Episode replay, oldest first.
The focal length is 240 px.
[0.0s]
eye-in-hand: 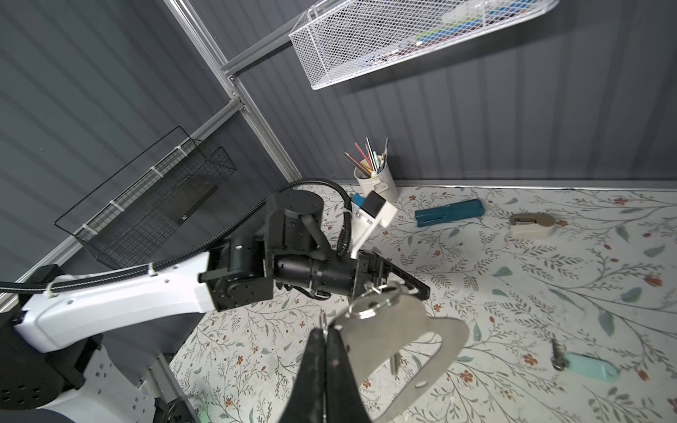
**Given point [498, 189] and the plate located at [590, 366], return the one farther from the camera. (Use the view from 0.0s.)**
point [498, 189]

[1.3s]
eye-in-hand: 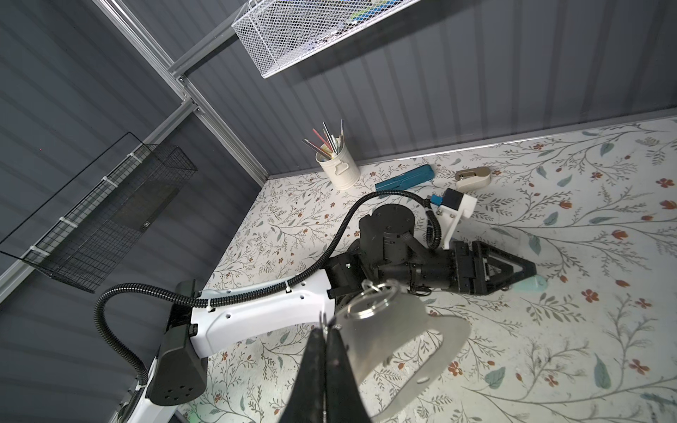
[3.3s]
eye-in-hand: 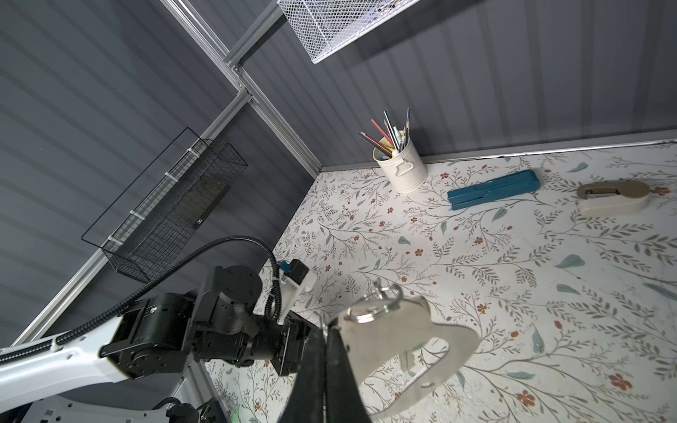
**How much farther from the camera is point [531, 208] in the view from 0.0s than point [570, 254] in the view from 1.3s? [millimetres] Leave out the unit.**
121

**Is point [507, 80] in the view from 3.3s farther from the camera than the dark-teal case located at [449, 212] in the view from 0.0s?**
no

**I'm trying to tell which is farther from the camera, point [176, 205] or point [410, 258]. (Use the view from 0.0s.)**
point [176, 205]

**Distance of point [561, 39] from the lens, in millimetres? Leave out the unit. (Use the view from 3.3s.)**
352

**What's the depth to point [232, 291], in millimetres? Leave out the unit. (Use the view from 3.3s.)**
284

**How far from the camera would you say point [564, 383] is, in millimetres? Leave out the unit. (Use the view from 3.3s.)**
278

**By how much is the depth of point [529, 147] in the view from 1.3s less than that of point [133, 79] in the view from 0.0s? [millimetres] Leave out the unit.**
126

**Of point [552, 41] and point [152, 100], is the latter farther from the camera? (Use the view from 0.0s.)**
yes

